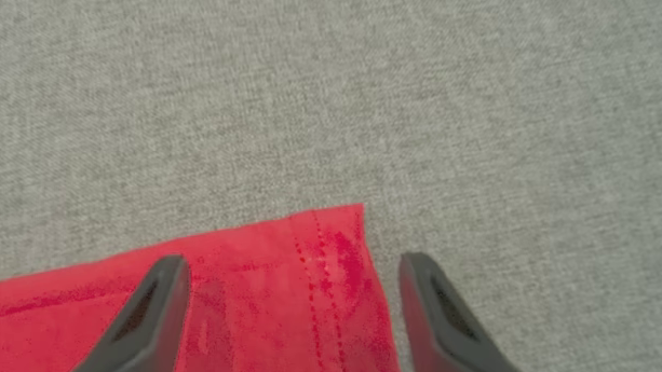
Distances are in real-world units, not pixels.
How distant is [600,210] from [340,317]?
70mm

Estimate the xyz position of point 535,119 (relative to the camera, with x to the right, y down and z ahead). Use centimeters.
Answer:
(5.3, -1.7, 14.6)

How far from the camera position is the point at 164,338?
0.085m

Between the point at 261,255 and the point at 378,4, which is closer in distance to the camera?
the point at 261,255

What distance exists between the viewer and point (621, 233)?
0.137 metres

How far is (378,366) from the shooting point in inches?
4.67

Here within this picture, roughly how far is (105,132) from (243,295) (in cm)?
5.9

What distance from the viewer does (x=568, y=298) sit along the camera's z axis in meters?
0.130

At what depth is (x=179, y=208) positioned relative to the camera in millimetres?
131

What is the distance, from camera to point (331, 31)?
0.152 m

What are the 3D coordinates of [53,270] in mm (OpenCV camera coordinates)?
(-67, 20, 122)

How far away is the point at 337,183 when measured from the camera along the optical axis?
136mm

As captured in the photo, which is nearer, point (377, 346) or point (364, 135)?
point (377, 346)

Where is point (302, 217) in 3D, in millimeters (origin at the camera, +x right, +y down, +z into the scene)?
(-7, 8, 130)

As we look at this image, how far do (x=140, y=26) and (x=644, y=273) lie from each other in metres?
0.146

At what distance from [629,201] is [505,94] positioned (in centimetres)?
4.0

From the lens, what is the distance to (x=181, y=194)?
5.22 inches

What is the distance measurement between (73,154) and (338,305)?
0.079 meters

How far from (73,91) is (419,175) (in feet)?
0.315

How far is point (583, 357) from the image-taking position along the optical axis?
4.96 inches

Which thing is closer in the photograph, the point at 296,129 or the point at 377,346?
the point at 377,346
